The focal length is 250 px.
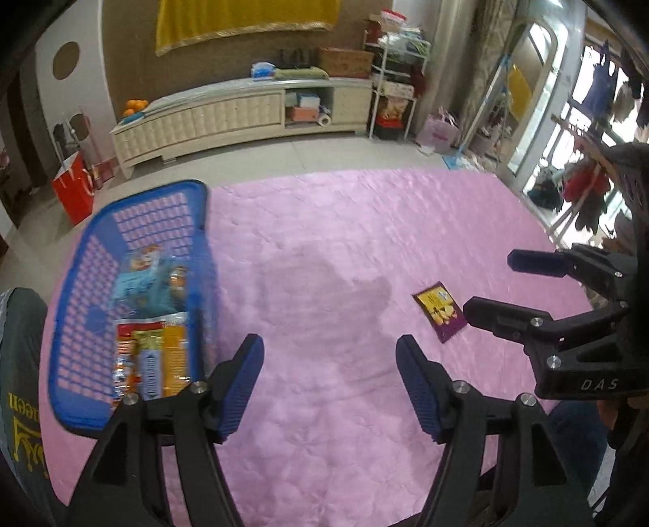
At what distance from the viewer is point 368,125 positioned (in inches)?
61.16

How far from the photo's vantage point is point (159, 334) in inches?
8.93

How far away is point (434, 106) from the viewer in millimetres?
1419

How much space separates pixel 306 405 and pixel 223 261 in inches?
9.10

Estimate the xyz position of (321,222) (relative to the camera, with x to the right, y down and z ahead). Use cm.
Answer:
(-1.2, -8.0, 40.5)

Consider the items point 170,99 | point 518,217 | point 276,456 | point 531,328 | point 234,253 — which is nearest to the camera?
point 531,328

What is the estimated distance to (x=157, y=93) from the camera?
3.569 ft

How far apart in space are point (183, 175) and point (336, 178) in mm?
1169

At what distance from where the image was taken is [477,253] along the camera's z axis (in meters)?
0.397

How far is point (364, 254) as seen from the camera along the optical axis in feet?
1.223

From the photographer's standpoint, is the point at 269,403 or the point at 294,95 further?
the point at 294,95

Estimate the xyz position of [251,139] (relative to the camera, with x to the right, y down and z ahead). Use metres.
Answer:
(-0.491, -0.847, 1.380)

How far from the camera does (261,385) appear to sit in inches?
9.82

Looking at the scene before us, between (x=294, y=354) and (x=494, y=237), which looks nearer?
(x=294, y=354)

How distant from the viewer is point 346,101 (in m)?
1.354

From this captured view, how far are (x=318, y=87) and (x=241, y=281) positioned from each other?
5.019 feet

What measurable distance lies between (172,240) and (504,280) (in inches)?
21.30

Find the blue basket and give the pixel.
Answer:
(86, 260)
